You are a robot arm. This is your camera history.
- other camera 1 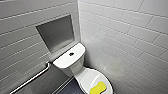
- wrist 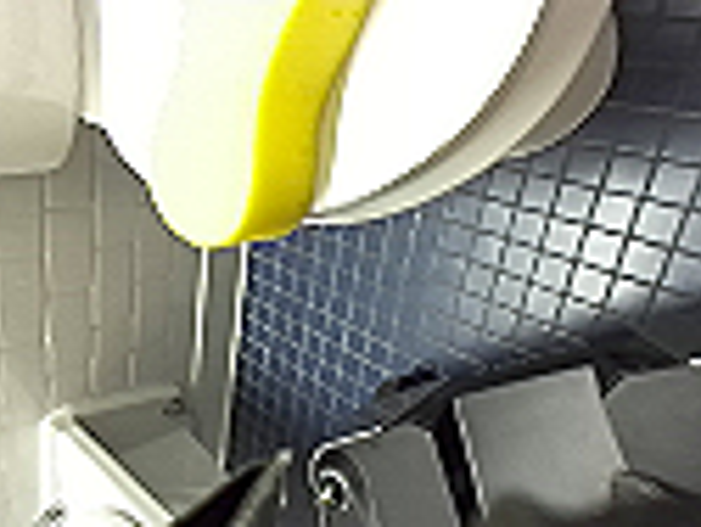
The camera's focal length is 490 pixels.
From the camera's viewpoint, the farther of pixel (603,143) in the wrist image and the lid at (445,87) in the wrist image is pixel (603,143) in the wrist image.
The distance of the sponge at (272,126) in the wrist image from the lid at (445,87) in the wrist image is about 110mm.
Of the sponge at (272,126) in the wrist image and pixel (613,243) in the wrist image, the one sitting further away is pixel (613,243) in the wrist image.
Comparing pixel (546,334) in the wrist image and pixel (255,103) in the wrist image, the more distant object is pixel (546,334) in the wrist image.
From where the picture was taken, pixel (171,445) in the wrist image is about 1102mm away.
